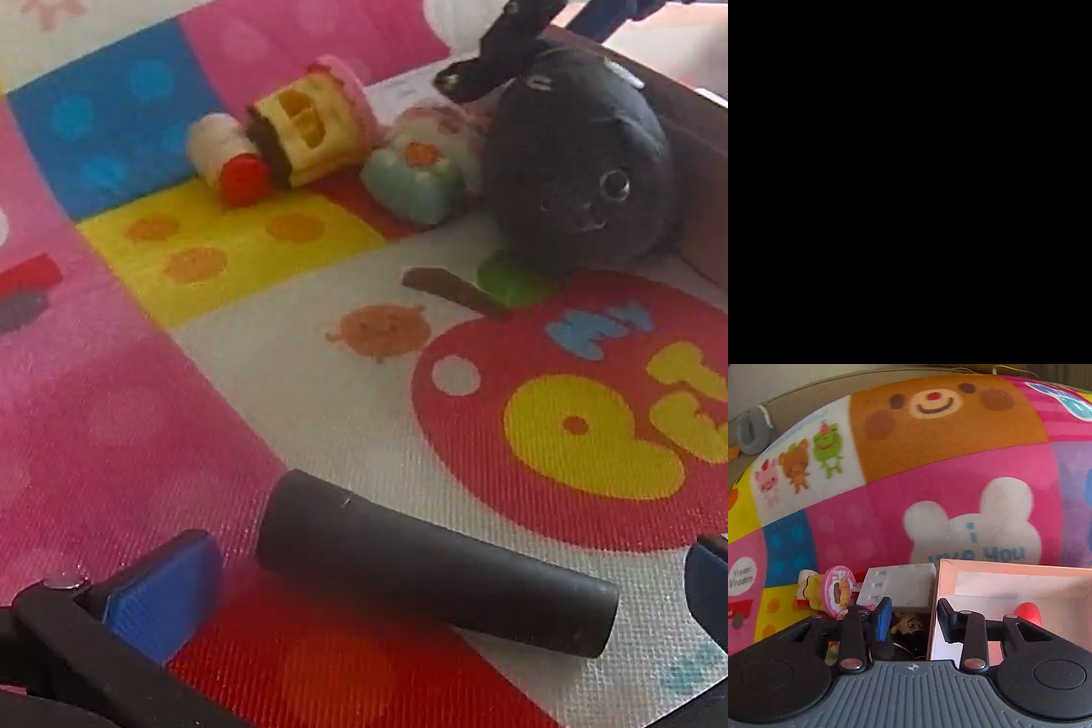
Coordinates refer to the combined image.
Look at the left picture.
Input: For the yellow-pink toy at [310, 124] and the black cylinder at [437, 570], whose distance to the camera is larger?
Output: The yellow-pink toy.
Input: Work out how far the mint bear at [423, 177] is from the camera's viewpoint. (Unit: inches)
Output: ~11.3in.
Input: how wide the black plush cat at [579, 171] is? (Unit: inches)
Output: ~2.7in.
